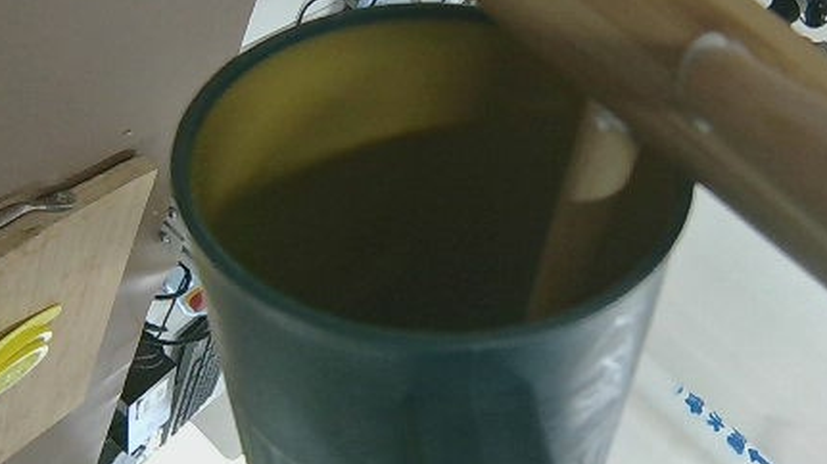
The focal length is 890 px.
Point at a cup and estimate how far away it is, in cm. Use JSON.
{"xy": [371, 163], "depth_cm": 16.1}
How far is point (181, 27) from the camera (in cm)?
52.2
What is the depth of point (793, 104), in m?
0.112
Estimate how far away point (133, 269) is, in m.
0.697
